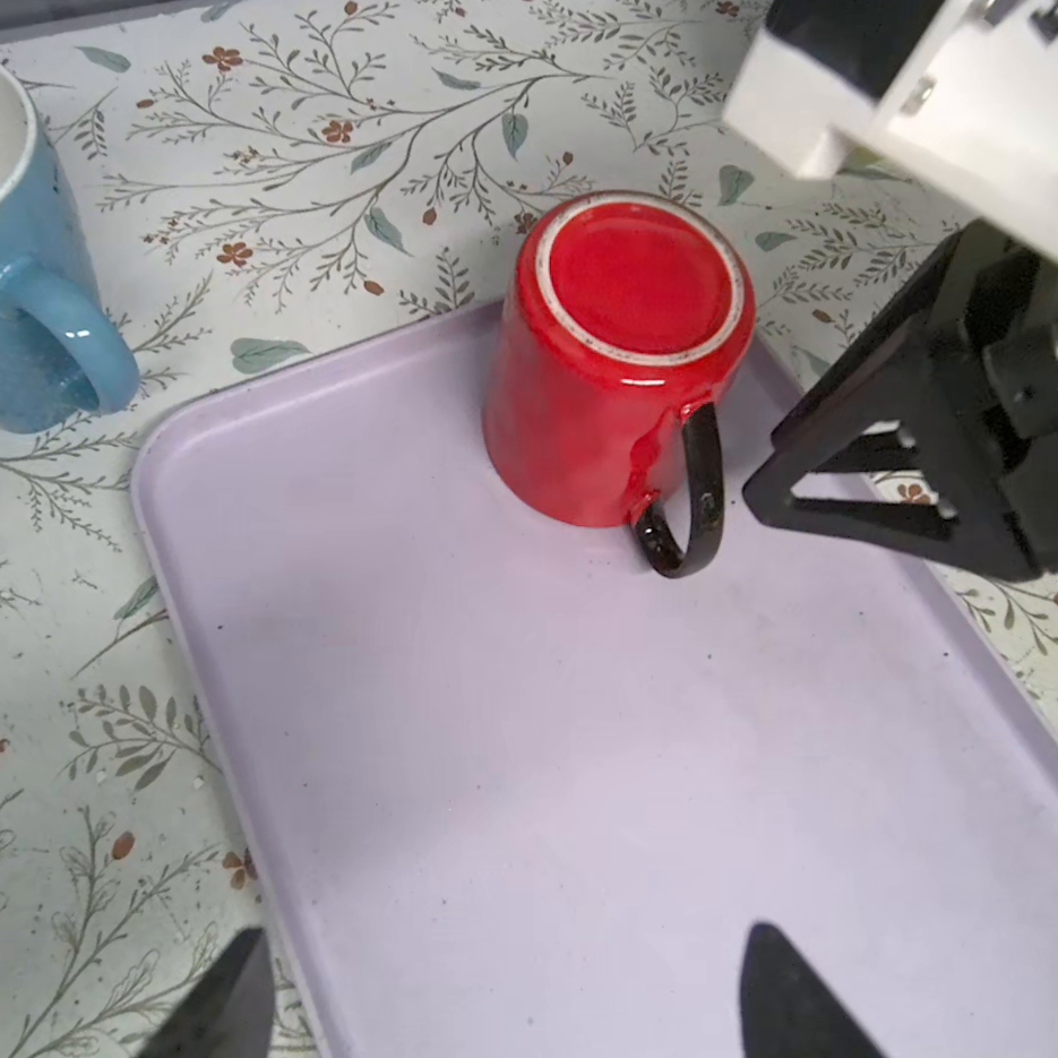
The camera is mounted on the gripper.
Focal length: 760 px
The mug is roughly 3.1 inches across.
